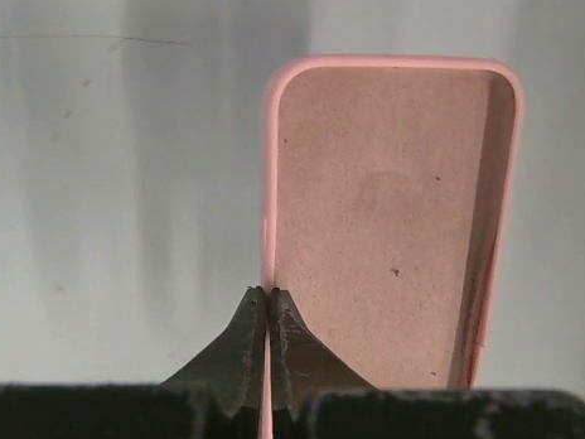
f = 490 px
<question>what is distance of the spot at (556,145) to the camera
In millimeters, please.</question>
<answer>277 mm, roughly.</answer>
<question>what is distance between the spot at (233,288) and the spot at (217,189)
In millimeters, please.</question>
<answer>53 mm or so.</answer>
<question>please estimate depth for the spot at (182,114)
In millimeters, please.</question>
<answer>It's about 222 mm away.</answer>
